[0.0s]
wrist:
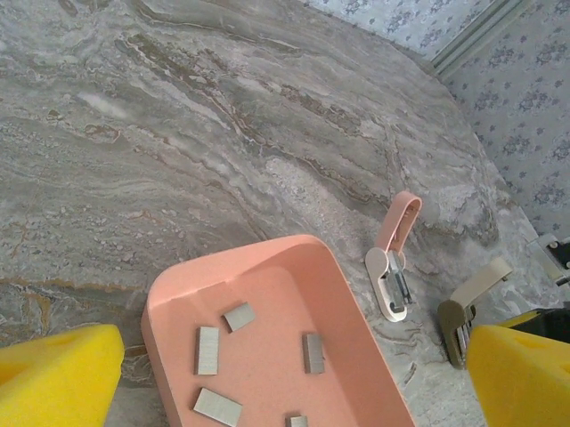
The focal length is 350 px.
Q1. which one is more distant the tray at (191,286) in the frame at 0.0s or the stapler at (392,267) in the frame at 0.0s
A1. stapler

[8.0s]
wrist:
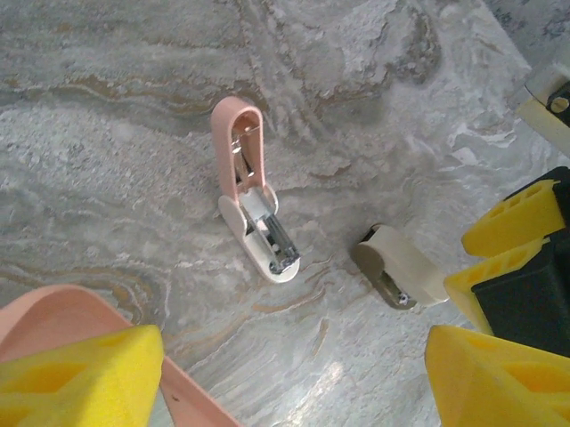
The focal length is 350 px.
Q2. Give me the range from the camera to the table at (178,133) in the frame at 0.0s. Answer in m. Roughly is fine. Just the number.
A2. 0.28

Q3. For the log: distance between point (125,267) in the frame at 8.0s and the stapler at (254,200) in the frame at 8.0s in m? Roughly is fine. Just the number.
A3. 0.08

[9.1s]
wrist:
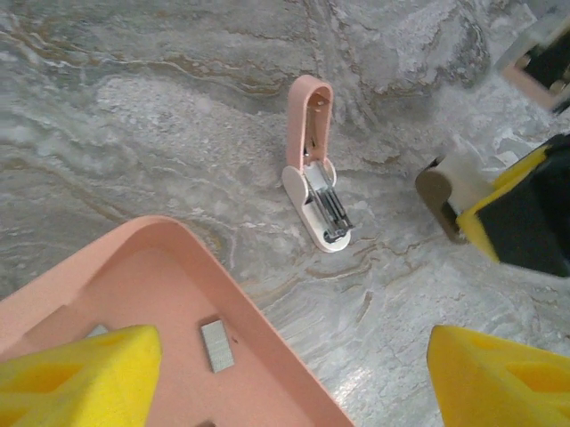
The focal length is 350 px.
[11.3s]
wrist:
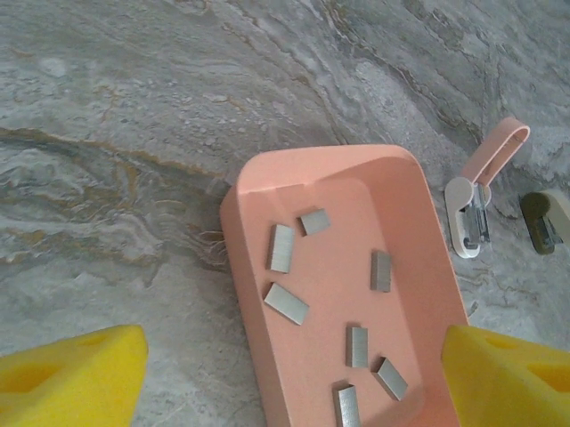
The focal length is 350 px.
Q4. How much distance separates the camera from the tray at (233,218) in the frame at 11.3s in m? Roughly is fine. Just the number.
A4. 0.17

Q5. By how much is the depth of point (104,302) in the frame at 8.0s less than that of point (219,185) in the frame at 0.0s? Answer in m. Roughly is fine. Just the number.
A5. 0.13

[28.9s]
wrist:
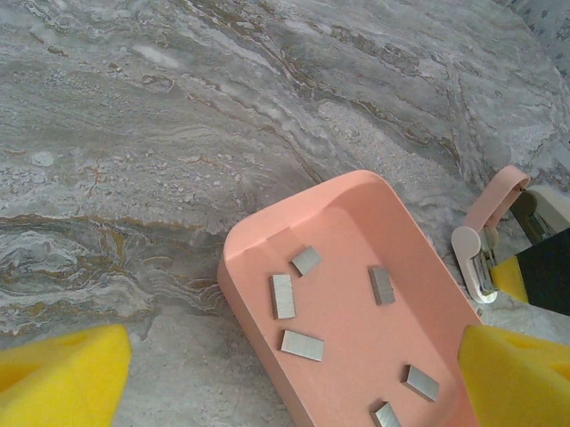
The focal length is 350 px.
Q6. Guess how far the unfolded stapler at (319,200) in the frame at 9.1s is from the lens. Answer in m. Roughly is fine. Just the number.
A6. 0.23

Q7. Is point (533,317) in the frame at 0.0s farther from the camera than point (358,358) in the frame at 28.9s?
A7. Yes.

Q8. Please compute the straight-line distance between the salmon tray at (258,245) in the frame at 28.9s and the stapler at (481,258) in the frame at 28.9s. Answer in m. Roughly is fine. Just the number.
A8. 0.18

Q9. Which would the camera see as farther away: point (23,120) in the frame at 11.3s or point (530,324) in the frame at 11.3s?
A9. point (530,324) in the frame at 11.3s

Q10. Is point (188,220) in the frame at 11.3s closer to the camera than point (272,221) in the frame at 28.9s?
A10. Yes.

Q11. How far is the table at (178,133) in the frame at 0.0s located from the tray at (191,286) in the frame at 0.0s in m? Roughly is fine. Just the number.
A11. 0.13

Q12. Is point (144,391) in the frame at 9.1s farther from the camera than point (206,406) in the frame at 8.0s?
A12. No.

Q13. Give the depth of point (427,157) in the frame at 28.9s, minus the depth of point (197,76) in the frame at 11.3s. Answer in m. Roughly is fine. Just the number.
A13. 0.14

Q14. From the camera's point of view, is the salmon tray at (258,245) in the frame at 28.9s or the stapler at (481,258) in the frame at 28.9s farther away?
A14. stapler

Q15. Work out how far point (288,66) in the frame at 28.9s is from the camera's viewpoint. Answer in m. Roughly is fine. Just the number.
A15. 0.31

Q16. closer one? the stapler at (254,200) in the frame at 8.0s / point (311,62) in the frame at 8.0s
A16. stapler at (254,200) in the frame at 8.0s

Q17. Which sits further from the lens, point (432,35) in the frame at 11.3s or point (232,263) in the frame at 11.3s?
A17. point (432,35) in the frame at 11.3s

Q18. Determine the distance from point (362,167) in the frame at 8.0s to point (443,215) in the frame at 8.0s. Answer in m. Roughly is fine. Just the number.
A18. 0.09

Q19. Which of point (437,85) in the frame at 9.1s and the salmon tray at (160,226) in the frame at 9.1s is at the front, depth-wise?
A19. salmon tray at (160,226) in the frame at 9.1s

